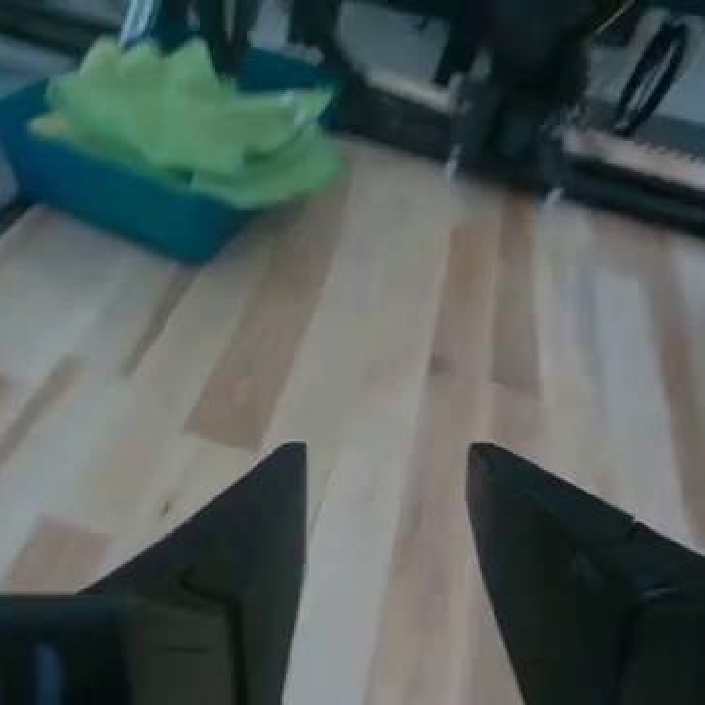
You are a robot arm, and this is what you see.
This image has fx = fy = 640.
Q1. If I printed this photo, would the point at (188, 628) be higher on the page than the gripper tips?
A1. No.

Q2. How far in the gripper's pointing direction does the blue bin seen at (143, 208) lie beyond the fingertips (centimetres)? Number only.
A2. 36.0

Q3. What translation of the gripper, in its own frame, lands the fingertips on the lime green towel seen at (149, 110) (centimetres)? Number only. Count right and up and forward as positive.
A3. [-13.9, 6.2, 39.3]

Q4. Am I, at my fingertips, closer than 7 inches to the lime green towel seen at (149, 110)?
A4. No.

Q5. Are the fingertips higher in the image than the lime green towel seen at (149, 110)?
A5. No.

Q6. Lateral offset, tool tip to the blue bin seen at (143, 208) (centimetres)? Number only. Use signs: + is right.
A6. -14.1

